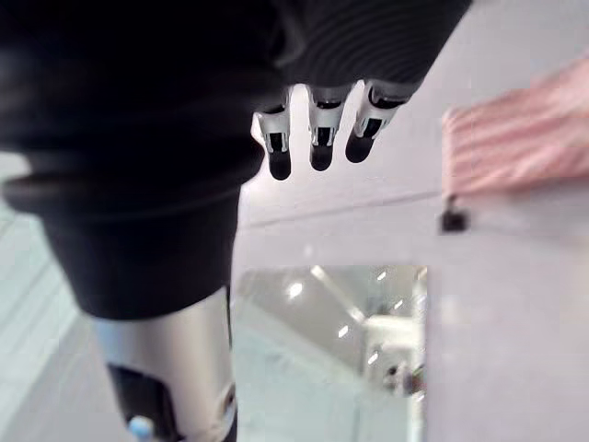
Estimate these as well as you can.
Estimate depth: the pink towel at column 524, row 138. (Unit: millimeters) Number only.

617

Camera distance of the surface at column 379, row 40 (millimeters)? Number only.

89

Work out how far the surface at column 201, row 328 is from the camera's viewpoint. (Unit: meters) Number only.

0.114

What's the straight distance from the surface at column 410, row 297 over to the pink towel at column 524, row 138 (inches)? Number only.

17.2

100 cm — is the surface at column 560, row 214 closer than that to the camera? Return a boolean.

true

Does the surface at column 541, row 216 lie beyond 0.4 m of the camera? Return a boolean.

true

